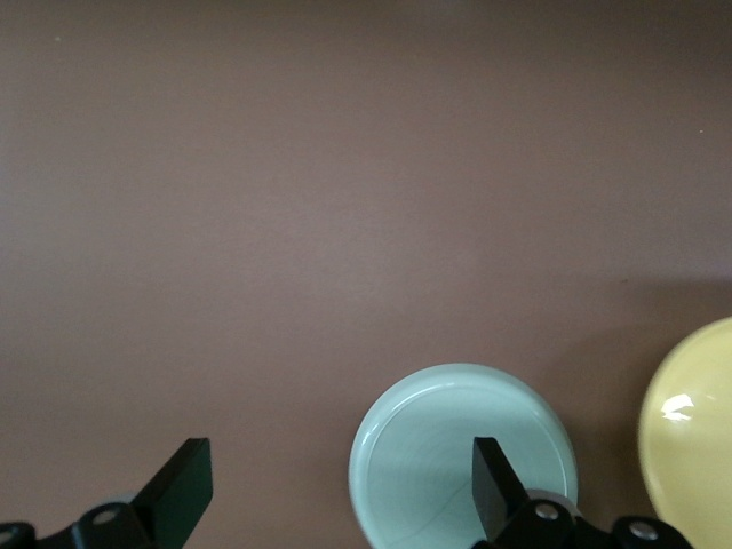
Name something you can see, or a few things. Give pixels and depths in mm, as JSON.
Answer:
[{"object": "yellow plate", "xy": [692, 439], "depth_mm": 307}, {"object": "green plate", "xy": [440, 446], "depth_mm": 333}]

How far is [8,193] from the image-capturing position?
0.413 meters

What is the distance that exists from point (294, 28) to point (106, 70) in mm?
184

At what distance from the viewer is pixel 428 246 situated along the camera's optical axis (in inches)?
14.59

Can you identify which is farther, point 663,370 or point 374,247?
point 374,247

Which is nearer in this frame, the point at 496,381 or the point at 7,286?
the point at 496,381

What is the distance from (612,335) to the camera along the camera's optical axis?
35.0 centimetres

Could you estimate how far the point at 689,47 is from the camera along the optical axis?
0.366 m

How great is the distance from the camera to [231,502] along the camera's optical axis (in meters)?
0.365

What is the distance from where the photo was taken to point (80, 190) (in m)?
0.406

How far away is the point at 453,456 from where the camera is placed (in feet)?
1.088

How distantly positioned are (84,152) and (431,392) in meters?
0.381

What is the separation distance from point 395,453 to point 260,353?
137 millimetres

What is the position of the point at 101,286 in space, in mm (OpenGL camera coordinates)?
(-241, -6, -395)

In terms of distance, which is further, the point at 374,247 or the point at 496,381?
the point at 374,247

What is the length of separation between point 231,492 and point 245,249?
204 millimetres

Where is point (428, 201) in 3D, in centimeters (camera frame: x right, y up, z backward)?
(5.0, 6.5, -37.4)

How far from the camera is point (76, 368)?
39.0cm
